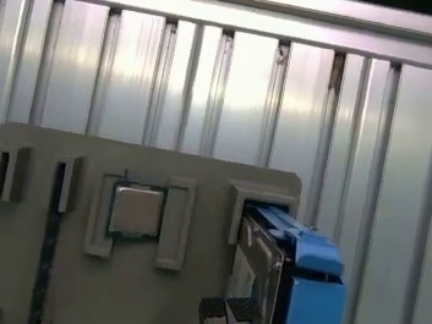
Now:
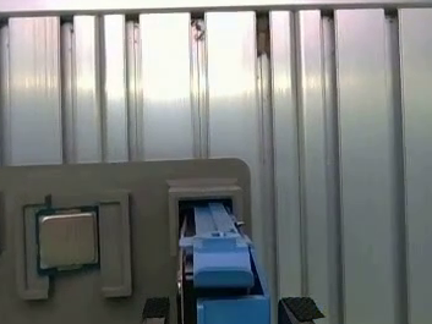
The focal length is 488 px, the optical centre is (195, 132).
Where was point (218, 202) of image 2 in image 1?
[277, 207]
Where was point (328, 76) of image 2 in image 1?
[384, 120]
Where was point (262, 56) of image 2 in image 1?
[331, 90]
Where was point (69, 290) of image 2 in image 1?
[126, 254]
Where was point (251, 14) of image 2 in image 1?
[331, 51]
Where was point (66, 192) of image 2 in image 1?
[143, 170]
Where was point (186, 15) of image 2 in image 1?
[275, 40]
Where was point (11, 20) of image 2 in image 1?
[124, 11]
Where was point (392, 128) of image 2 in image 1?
[429, 176]
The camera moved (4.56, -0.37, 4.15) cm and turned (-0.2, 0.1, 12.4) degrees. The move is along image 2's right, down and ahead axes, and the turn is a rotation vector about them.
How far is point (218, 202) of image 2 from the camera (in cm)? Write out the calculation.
In image 1: (277, 207)
Lens distortion: small
With the camera's turn undone = (277, 207) rotated by (0.2, -0.1, -12.4) degrees = (290, 186)
Disparity in x = 290 − 218 = 72 px
Pixels from centre = 290 − 195 = 95 px
Depth = (focal length × move right − pixels from centre × move ahead) ÷ disparity = (488 × 4.56 − 95 × 4.15) ÷ 72 = (2225.28 − 394.25) ÷ 72 = 1831.03 ÷ 72 = 25.4 cm
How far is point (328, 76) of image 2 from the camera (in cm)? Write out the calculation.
In image 1: (384, 120)
Lens distortion: small
With the camera's turn undone = (384, 120) rotated by (0.2, -0.1, -12.4) degrees = (376, 78)
Disparity in x = 376 − 328 = 48 px
Pixels from centre = 376 − 195 = 181 px
Depth = (focal length × move right − pixels from centre × move ahead) ÷ disparity = (488 × 4.56 − 181 × 4.15) ÷ 48 = (2225.28 − 751.15) ÷ 48 = 1474.13 ÷ 48 = 30.7 cm
